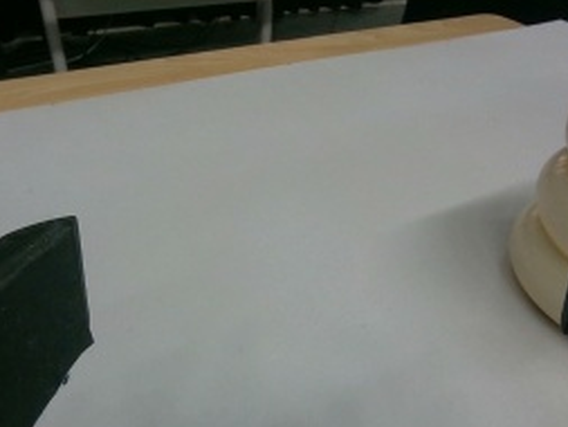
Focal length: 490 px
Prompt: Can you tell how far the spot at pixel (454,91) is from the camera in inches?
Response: 16.7 inches.

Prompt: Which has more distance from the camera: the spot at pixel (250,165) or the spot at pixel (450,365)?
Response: The spot at pixel (250,165).

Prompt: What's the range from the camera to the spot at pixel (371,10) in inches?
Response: 102.1 inches.

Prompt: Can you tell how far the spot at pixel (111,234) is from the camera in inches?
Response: 9.8 inches.

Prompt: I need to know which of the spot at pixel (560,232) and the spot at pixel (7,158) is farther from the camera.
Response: The spot at pixel (7,158).

